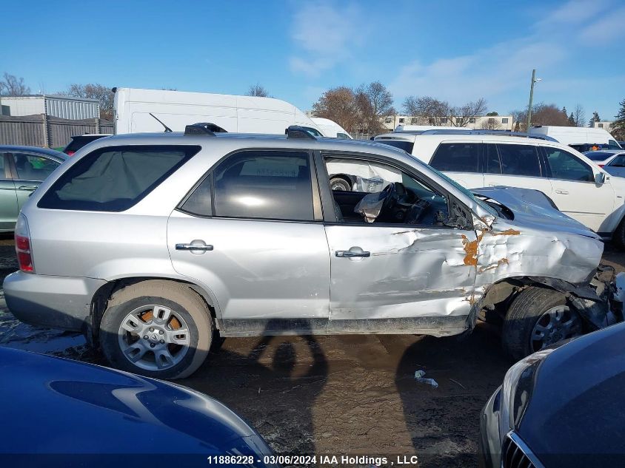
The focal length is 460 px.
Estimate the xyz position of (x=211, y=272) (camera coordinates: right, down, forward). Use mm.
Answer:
(-720, 274, 3307)

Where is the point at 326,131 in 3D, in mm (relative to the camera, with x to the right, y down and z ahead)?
(544, -4060, 18437)

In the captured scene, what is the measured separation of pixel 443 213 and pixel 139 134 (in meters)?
2.49

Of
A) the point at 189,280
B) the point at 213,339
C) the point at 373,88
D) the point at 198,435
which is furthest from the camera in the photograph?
the point at 373,88

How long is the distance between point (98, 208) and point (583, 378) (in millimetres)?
3119

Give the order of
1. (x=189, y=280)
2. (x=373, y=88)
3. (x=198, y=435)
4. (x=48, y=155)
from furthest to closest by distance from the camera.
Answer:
1. (x=373, y=88)
2. (x=48, y=155)
3. (x=189, y=280)
4. (x=198, y=435)

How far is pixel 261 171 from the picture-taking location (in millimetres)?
3561

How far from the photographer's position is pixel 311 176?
3510 millimetres

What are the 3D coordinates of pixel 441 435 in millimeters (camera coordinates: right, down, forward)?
(831, 1300, 2986)

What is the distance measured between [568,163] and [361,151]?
542 centimetres

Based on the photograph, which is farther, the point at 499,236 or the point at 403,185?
the point at 403,185

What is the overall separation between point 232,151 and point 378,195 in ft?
5.19

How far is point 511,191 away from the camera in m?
5.34

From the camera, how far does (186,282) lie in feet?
11.2

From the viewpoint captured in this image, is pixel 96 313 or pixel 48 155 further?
pixel 48 155

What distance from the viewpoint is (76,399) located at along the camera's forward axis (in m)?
1.78

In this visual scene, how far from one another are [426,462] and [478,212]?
1.81 m

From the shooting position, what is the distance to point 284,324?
3.50 m

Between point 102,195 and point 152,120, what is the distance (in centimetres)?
1001

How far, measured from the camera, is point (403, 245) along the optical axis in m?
3.44

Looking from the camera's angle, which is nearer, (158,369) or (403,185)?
(158,369)

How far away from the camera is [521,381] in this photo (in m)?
2.23

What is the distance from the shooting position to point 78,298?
331 cm
